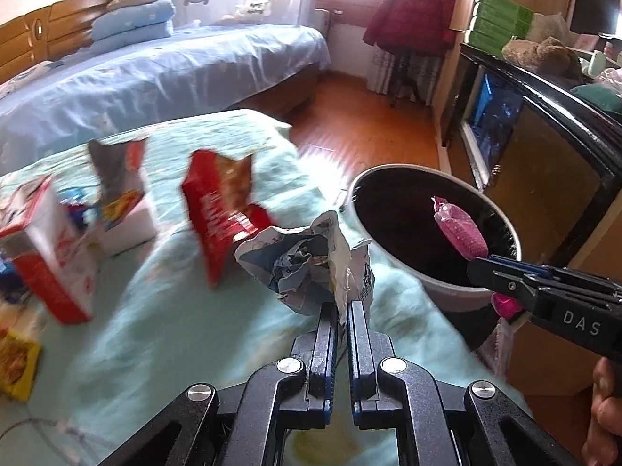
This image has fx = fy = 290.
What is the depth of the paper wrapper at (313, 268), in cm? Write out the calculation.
True size: about 3.9 cm
Opposite edges: (283, 302), (343, 236)
Size in pixels = sqrt((343 - 283)^2 + (302 - 236)^2) = 89 px
Depth = focal length * true size / size in pixels = 290 * 3.9 / 89 = 12.7 cm
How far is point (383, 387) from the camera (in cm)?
7.2
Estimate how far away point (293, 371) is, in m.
0.075
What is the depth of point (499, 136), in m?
0.700
